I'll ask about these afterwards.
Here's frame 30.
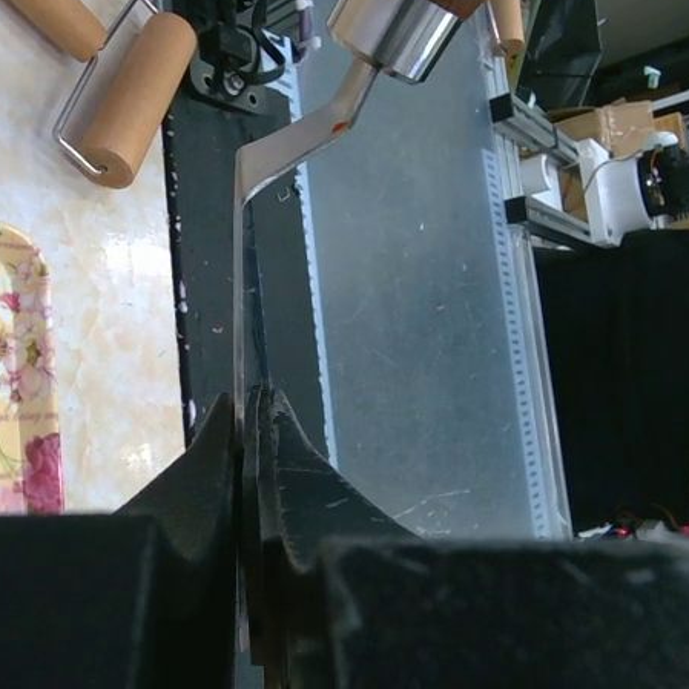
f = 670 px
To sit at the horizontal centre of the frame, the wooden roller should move right.
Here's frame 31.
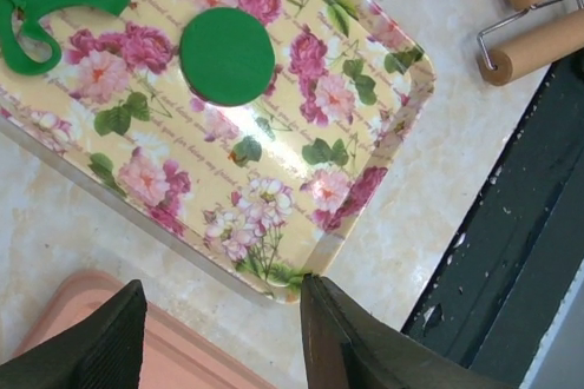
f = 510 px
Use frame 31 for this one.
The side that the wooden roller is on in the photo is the right.
